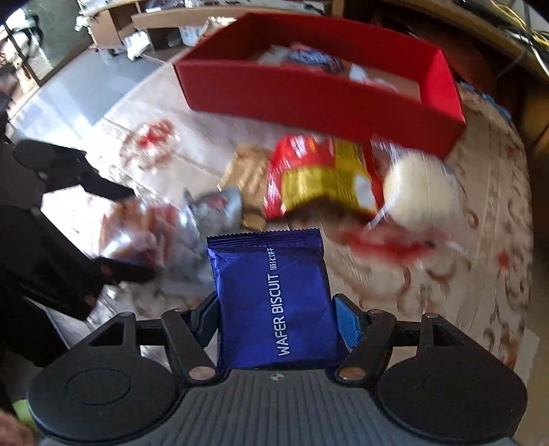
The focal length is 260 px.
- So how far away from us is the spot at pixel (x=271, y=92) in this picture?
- 8.3 in
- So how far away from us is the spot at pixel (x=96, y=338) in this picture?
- 2.5 in
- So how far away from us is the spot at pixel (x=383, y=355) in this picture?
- 2.5 in
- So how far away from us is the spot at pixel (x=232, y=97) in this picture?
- 9.1 in
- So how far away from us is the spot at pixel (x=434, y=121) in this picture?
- 6.6 in
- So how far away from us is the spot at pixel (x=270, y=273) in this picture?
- 5.5 in
